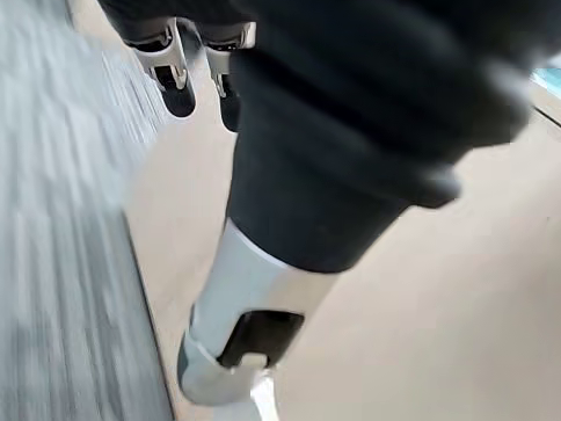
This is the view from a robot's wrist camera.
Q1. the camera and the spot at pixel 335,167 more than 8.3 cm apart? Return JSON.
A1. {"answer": false}

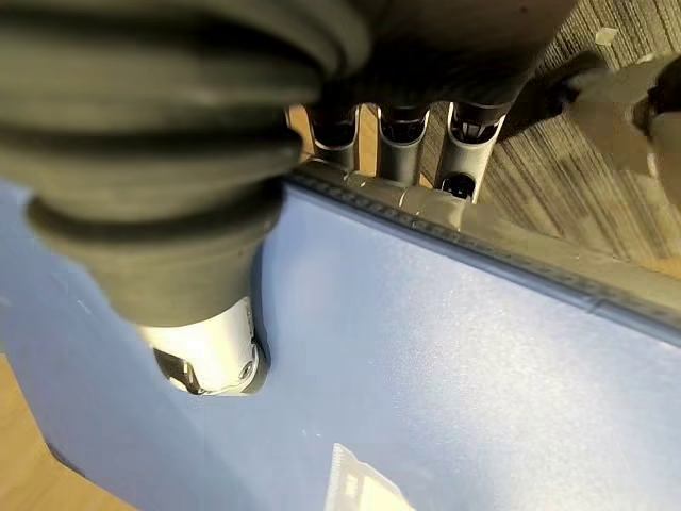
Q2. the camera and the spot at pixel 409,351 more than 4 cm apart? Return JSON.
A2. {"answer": true}

